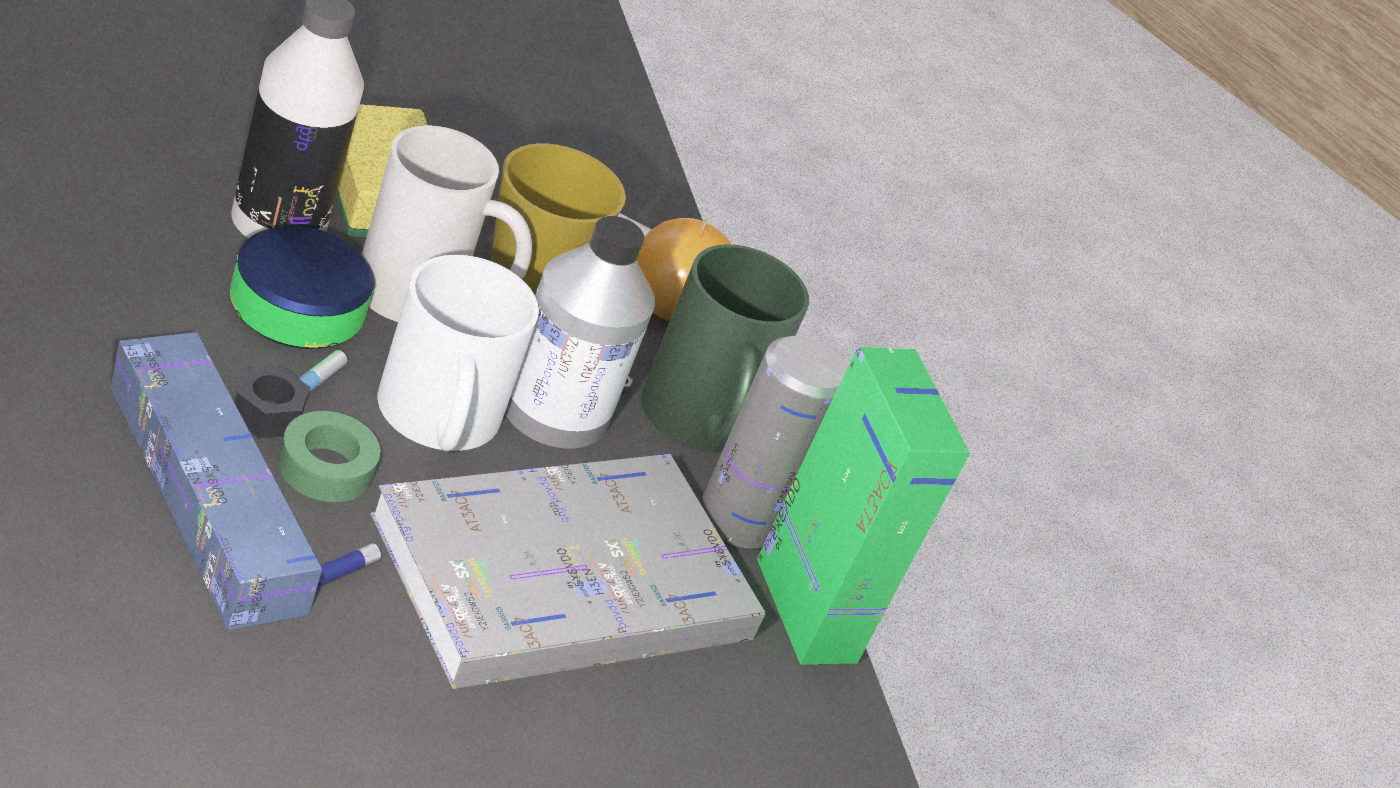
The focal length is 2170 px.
Operator: Depth of the nut near [272, 390] from the viewer?
Robot: Its depth is about 128 centimeters.
Operator: The battery near [349, 563] is less than 80 centimeters from camera, true?
Robot: no
Operator: In this picture, how far from the camera is the can near [301, 287]?
Robot: Depth: 132 centimeters.
